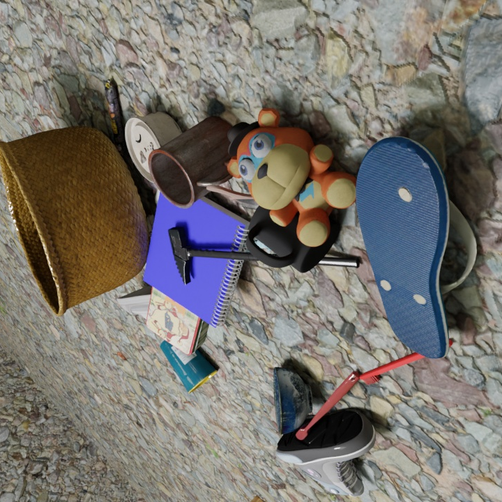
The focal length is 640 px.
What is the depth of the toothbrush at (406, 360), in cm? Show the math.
Edge pixels: (360, 380), (452, 344)
Physical span parallel to the image plane ≈ 13.4 cm
Span in the image = √((452 - 360)² + (380 - 344)²) = 99 px
Depth = focal length · physical span / span in the image = 640 · 13.4 / 99 = 86.6 cm
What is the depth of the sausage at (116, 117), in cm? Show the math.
Edge pixels: (110, 78), (123, 156)
Physical span parallel to the image plane ≈ 13.2 cm
Span in the image = √((123 - 110)² + (156 - 78)²) = 79 px
Depth = focal length · physical span / span in the image = 640 · 13.2 / 79 = 106.9 cm
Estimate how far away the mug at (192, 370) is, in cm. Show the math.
Edge pixels: (162, 341), (196, 389)
Physical span parallel to the image plane ≈ 12.7 cm
Span in the image = √((196 - 162)² + (389 - 341)²) = 59 px
Depth = focal length · physical span / span in the image = 640 · 12.7 / 59 = 137.8 cm
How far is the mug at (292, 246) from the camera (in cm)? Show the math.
Edge pixels: (247, 233), (337, 240)
Physical span parallel to the image plane ≈ 11.4 cm
Span in the image = √((337 - 247)² + (240 - 233)²) = 90 px
Depth = focal length · physical span / span in the image = 640 · 11.4 / 90 = 81.1 cm
